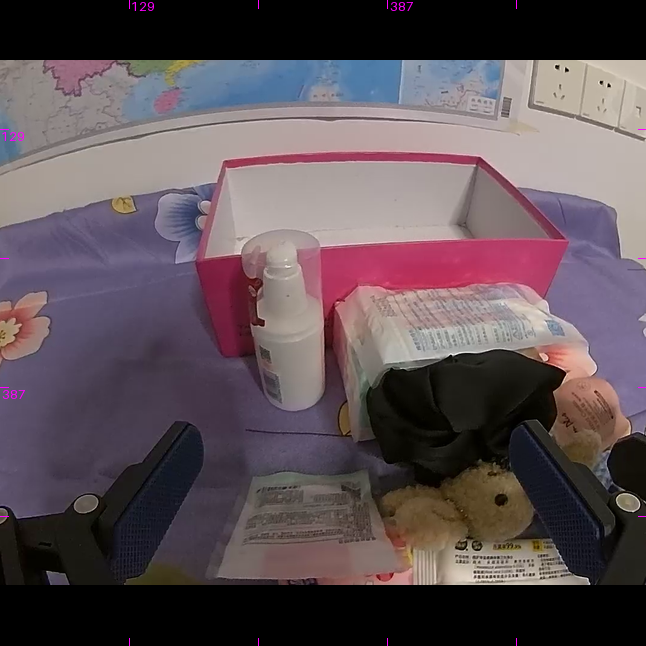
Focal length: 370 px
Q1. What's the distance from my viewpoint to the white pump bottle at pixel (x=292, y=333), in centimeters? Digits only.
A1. 20.9

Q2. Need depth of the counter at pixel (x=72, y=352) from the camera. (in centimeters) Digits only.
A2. 28.9

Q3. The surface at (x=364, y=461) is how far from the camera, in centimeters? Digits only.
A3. 21.6

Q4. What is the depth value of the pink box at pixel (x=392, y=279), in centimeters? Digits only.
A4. 25.4

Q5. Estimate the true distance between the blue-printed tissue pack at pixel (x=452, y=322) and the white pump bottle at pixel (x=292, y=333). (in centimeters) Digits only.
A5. 9.2

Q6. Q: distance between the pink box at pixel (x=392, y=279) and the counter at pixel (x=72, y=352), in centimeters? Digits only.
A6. 29.0

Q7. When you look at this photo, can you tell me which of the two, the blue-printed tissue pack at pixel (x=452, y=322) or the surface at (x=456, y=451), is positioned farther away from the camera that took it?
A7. blue-printed tissue pack at pixel (x=452, y=322)

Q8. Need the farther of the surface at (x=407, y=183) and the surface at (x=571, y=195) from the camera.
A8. surface at (x=571, y=195)

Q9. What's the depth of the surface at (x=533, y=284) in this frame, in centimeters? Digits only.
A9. 27.7

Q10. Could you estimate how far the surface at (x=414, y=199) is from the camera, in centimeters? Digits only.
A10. 39.9

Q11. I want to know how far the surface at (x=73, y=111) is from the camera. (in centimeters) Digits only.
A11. 34.1

